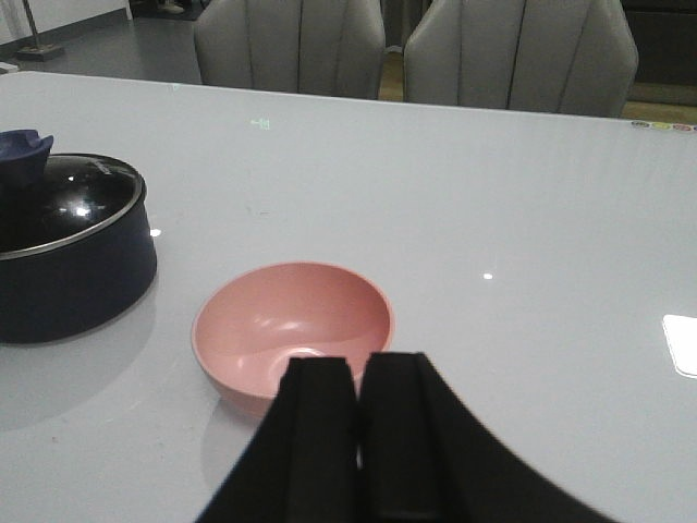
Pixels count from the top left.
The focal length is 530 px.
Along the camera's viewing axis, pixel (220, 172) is 0.67 meters out.
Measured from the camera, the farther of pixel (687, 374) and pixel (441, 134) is pixel (441, 134).
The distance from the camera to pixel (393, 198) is 0.62 meters.
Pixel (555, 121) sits 0.81 meters from the camera.
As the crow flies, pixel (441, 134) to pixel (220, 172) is 0.32 meters.
